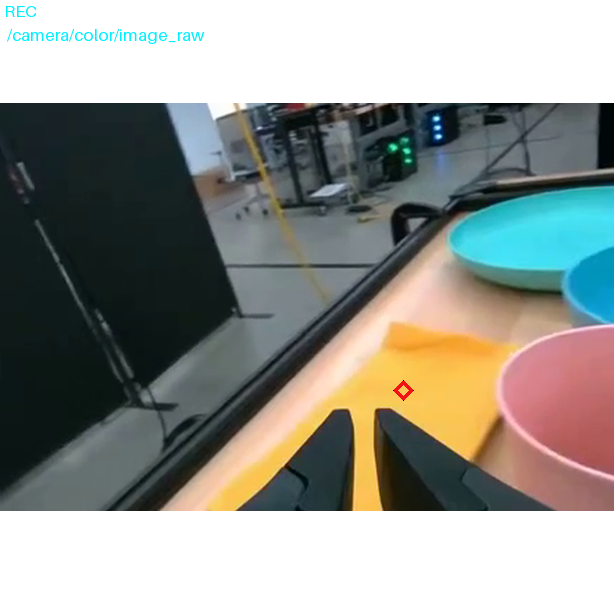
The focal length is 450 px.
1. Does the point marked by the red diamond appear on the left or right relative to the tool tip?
right
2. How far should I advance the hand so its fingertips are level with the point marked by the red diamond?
19.0 centimeters
